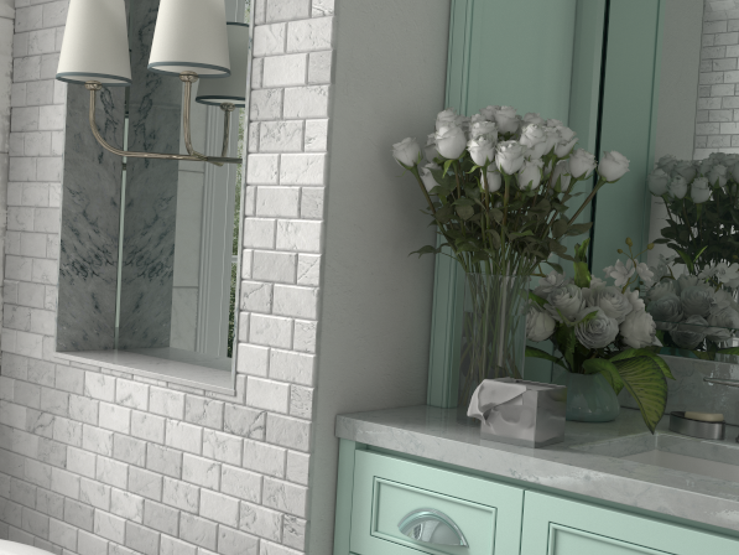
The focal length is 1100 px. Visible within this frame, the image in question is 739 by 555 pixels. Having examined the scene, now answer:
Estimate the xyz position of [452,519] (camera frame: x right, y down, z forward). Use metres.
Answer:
(0.15, 0.45, 2.05)

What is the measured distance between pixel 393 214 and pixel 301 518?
66cm

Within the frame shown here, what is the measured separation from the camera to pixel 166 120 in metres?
2.79

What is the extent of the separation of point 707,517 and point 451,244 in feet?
2.51

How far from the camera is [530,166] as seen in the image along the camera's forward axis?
2.09m

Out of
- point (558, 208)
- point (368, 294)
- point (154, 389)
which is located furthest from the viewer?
point (154, 389)

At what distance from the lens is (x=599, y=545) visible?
185 cm

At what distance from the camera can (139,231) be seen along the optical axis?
2.87 m

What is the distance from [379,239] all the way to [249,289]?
0.29 m

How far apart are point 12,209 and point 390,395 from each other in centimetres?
125

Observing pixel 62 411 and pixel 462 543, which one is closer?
pixel 462 543

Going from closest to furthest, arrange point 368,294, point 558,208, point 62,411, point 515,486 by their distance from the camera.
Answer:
point 515,486
point 558,208
point 368,294
point 62,411

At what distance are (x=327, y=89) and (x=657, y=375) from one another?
2.88 feet

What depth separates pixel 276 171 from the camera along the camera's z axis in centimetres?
226

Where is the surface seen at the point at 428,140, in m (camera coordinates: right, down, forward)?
(0.12, -0.28, 2.28)

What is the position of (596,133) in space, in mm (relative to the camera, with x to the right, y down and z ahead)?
(540, -344, 2658)

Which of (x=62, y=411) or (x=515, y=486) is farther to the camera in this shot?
(x=62, y=411)

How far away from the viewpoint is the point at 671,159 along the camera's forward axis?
8.35 ft

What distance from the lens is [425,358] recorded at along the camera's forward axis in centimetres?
245

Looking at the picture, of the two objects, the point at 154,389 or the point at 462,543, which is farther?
the point at 154,389

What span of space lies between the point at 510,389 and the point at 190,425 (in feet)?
2.58

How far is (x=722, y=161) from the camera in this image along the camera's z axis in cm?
247

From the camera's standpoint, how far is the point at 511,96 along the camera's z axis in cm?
252
